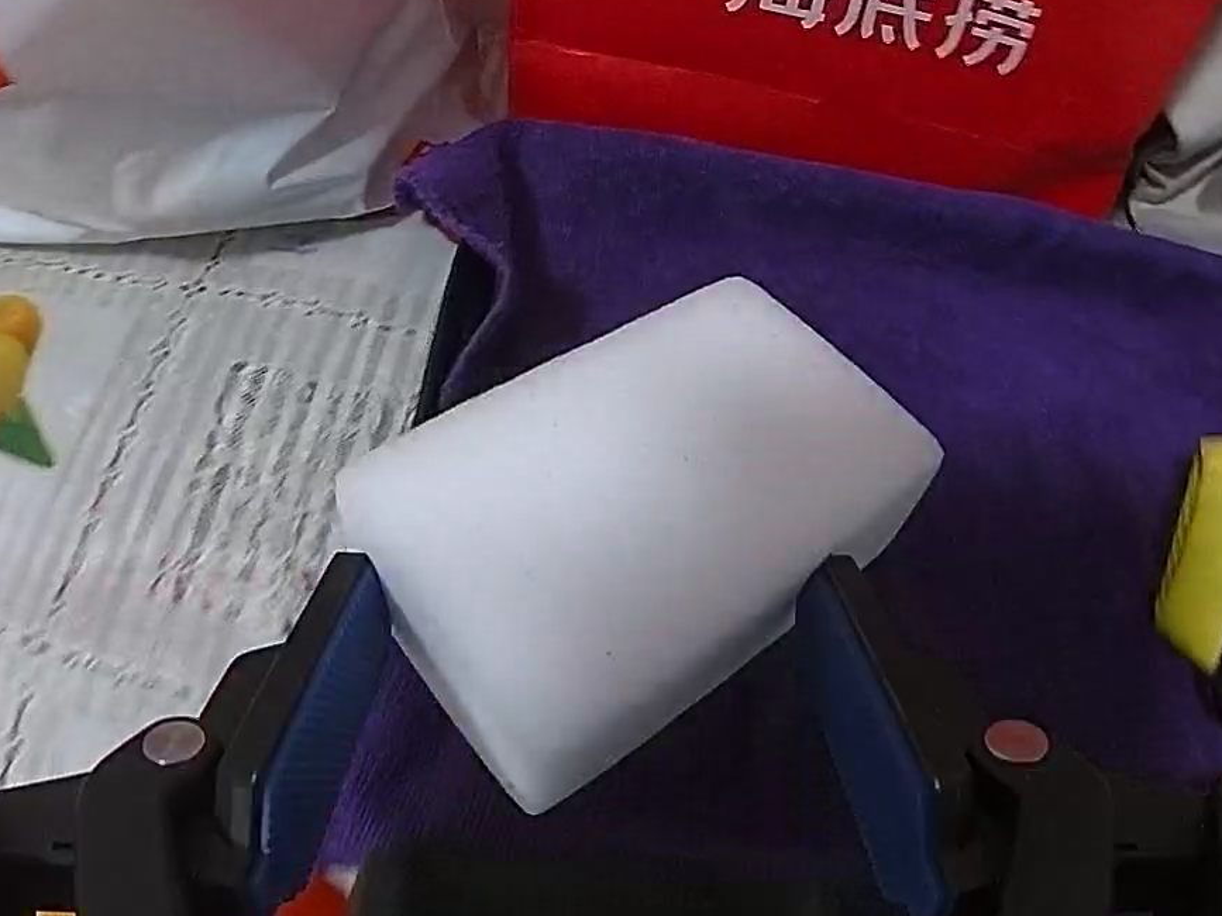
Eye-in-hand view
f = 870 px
the white foam block width, estimated (centimetres): 5.2
the purple cloth observed depth (centimetres): 27.5
the white foam block depth estimate (centimetres): 11.8
